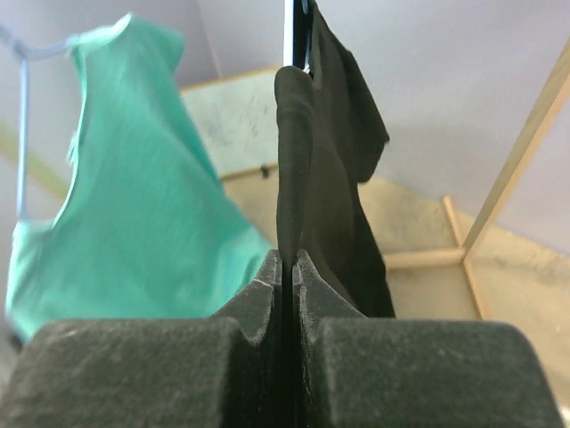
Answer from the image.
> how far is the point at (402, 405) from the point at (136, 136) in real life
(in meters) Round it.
About 0.47 meters, straight-line.
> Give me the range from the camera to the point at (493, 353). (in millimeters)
Close to 32 millimeters.
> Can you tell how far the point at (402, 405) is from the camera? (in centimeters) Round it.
Approximately 3 centimeters.
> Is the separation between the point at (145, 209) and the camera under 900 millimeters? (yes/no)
yes
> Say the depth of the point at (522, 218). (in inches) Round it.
About 25 inches from the camera.
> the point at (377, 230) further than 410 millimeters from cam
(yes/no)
yes
